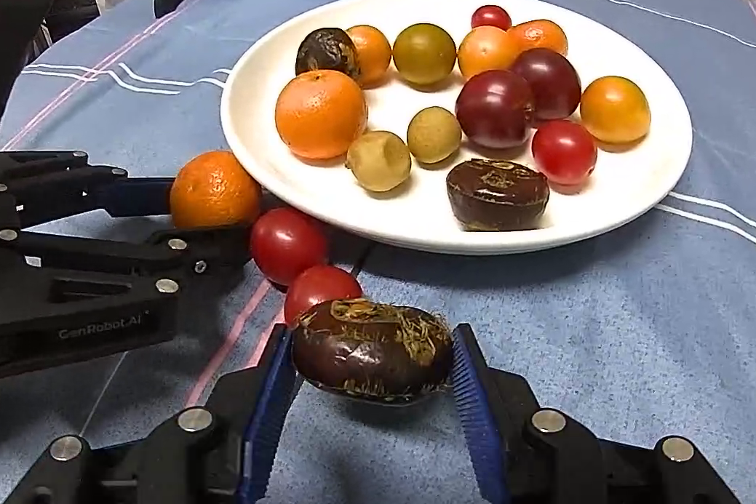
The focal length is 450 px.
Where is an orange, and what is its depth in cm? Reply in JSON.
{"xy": [320, 109], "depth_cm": 19.7}
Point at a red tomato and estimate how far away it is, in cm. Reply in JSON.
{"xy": [324, 284], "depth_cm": 15.0}
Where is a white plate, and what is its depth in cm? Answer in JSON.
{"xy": [631, 175], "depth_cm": 19.1}
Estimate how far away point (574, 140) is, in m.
0.18
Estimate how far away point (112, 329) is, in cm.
10.7
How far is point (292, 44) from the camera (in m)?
0.28
